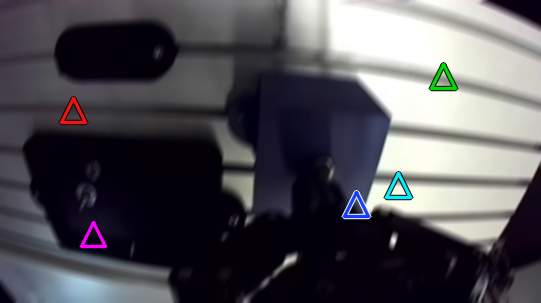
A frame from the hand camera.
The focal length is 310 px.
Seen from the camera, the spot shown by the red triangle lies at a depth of twenty-four centimetres.
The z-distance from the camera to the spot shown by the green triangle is twenty-two centimetres.
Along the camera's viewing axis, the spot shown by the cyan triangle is twenty-seven centimetres out.
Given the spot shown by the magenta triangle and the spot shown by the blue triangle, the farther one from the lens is the spot shown by the magenta triangle.
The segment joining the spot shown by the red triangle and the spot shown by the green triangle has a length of thirty-two centimetres.
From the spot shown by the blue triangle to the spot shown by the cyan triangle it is eleven centimetres.
